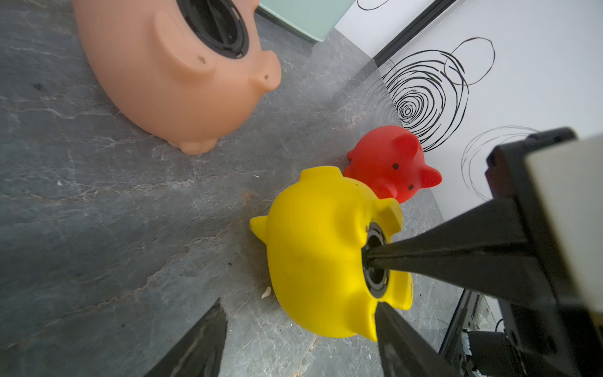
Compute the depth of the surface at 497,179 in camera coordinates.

Roughly 4 in

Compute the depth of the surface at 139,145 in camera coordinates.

Roughly 6 in

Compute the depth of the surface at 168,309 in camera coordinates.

Roughly 5 in

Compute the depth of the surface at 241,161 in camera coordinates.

Roughly 8 in

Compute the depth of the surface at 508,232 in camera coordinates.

Roughly 4 in

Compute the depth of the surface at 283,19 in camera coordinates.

Roughly 13 in

